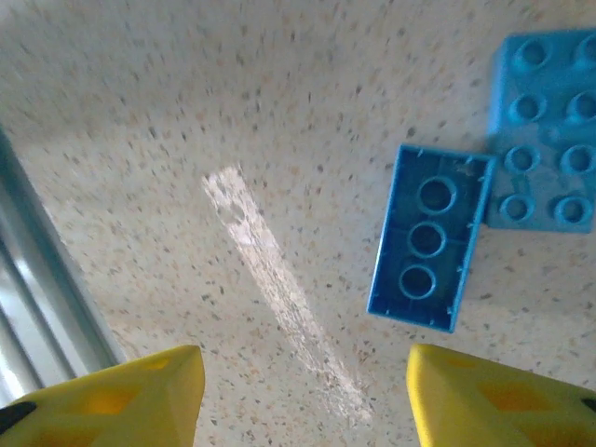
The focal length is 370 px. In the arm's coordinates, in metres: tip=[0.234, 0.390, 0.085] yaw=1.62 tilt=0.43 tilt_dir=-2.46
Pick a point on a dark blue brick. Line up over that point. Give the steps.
Dark blue brick: pixel (428, 237)
Where the gripper would land: (347, 285)
Gap right in the image ~ 0.032 m
Gap up in the image ~ 0.025 m
Image right, in the arm's axes = (cos(yaw), sin(yaw)) = (cos(1.62), sin(1.62)) = (-0.049, 0.999)
Image up, in the arm's axes = (-sin(yaw), cos(yaw)) = (-0.999, -0.049)
Move = gap right * image right + gap up * image up = 0.032 * (-0.049, 0.999) + 0.025 * (-0.999, -0.049) = (-0.027, 0.031) m
Goal = tip + move = (0.234, 0.390) + (-0.027, 0.031) = (0.207, 0.421) m
Distance to move = sqrt((-0.027)**2 + 0.031**2) = 0.041 m
Lined up before the move (within 0.02 m)? 0.041 >= 0.02, so no
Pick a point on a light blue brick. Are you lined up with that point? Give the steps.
Light blue brick: pixel (545, 130)
Where the gripper would land: (347, 285)
Gap right in the image ~ 0.067 m
Gap up in the image ~ 0.062 m
Image right, in the arm's axes = (cos(yaw), sin(yaw)) = (cos(1.62), sin(1.62)) = (-0.049, 0.999)
Image up, in the arm's axes = (-sin(yaw), cos(yaw)) = (-0.999, -0.049)
Move = gap right * image right + gap up * image up = 0.067 * (-0.049, 0.999) + 0.062 * (-0.999, -0.049) = (-0.065, 0.064) m
Goal = tip + move = (0.234, 0.390) + (-0.065, 0.064) = (0.169, 0.454) m
Distance to move = sqrt((-0.065)**2 + 0.064**2) = 0.091 m
Lined up (within 0.02 m)? 0.091 >= 0.02, so no
